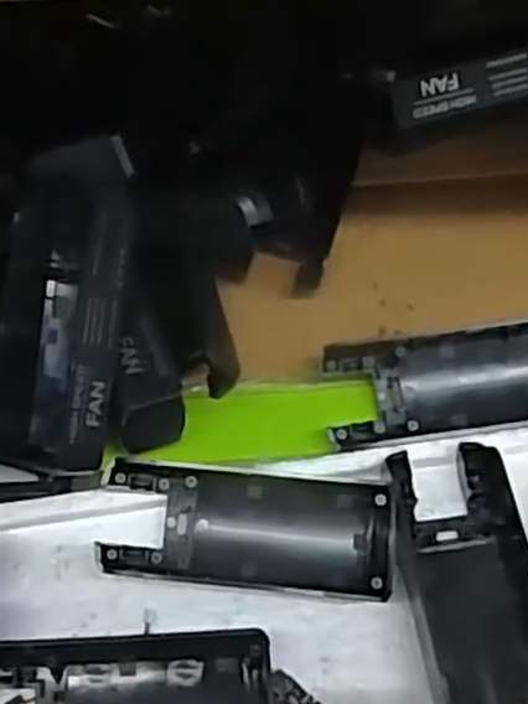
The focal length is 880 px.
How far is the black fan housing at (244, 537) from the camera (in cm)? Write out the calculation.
Endpoints: (99, 544), (389, 572)
Physical span ≈ 11.1 cm
Span in the image = √((389 - 99)² + (572 - 544)²) = 291 px
Distance from the camera = focal length · physical span / span in the image = 880 · 11.1 / 291 = 33.6 cm
